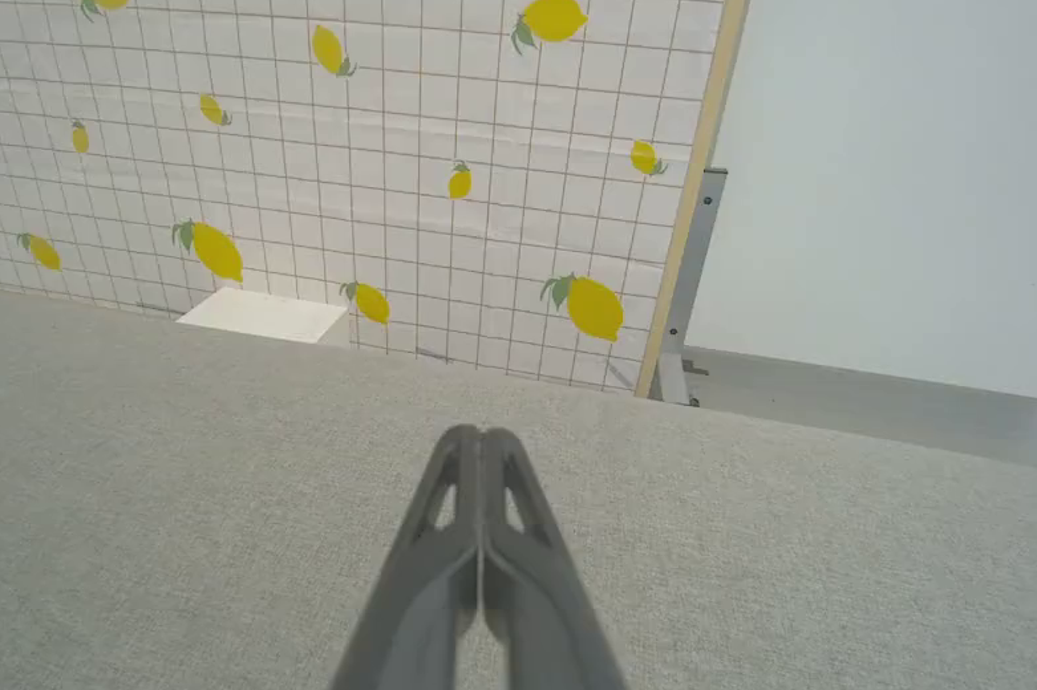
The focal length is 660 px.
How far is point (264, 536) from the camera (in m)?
0.306
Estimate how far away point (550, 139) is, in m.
0.823
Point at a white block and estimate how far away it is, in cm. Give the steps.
Location: (239, 311)
Edges: (198, 304), (346, 328)
Apparent size = √((346 − 198)² + (328 − 304)²) = 150 px
Actual size ≈ 23.5 cm
Depth = focal length × actual size / apparent size = 660 × 23.5 / 150 = 103.4 cm
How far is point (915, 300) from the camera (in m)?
0.997
